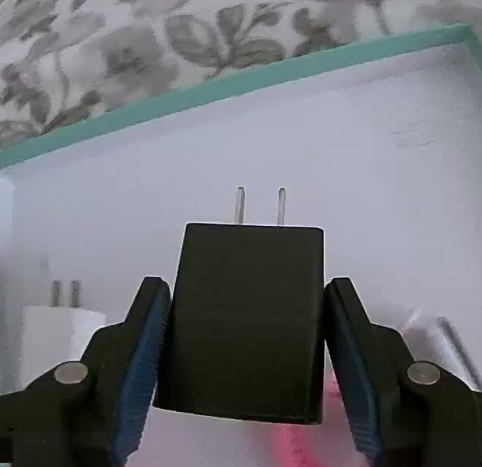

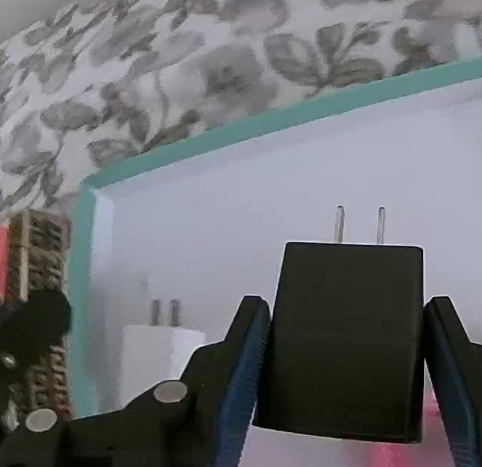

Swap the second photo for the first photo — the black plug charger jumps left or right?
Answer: Left.
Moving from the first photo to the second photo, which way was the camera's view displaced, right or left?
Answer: Left.
